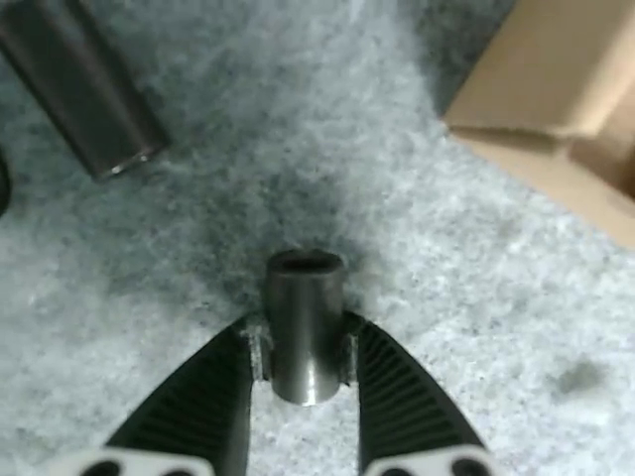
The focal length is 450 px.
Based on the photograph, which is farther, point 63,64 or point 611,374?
point 611,374

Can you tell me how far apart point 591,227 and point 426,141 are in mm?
46

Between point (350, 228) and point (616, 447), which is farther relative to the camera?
point (616, 447)

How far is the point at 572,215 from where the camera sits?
0.344ft

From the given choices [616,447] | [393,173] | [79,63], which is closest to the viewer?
[79,63]

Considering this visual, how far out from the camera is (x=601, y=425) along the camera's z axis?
124 millimetres

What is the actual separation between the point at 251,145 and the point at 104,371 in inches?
2.66

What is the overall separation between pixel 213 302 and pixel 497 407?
0.080 metres

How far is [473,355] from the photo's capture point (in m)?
0.115

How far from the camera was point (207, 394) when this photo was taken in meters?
0.090

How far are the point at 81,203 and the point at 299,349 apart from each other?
58 mm

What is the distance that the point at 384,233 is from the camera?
0.104 meters

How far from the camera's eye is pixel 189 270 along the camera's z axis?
10.5 cm

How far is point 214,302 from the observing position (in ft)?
0.353

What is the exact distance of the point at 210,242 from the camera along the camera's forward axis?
103 millimetres

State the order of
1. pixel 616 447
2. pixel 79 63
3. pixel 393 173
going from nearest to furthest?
pixel 79 63, pixel 393 173, pixel 616 447

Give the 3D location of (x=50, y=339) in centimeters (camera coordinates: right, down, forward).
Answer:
(-6.8, 2.4, 10.9)

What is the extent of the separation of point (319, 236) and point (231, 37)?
46 millimetres

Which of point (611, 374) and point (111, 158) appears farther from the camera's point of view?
point (611, 374)

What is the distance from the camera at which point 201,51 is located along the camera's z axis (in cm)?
9.1

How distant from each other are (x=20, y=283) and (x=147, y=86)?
2.17 inches

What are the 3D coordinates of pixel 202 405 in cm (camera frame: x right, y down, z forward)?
(-2.5, 3.2, 8.7)

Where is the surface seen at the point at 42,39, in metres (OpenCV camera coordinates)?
(-0.049, -0.034, 0.077)
